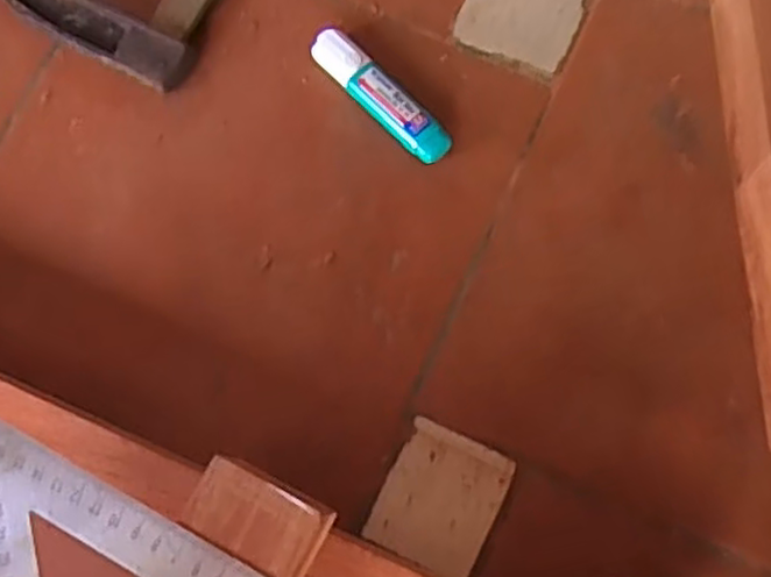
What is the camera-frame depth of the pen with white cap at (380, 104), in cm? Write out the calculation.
Opposite edges: (317, 34), (444, 157)
Physical span across the line of sight ≈ 10.7 cm
Span in the image = √((444 − 317)² + (157 − 34)²) = 177 px
Focal length ≈ 810 px
Distance = focal length × physical span ÷ span in the image = 810 × 10.7 ÷ 177 = 49.0 cm
